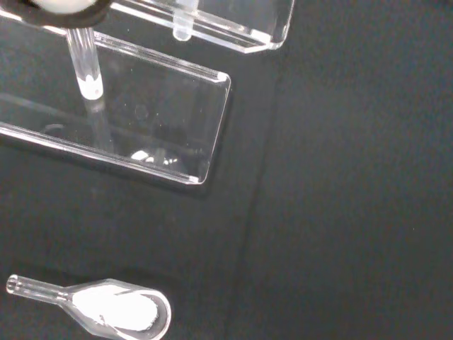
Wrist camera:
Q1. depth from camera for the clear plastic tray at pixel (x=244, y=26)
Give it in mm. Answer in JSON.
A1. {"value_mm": 159}

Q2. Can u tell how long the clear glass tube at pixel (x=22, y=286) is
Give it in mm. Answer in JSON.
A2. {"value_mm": 39}

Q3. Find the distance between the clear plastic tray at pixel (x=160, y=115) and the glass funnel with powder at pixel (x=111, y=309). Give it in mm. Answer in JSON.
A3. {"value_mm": 146}

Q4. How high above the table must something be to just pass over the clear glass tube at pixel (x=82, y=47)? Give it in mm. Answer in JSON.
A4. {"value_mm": 93}

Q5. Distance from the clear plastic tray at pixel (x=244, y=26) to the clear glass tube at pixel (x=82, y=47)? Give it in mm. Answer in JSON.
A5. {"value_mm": 136}

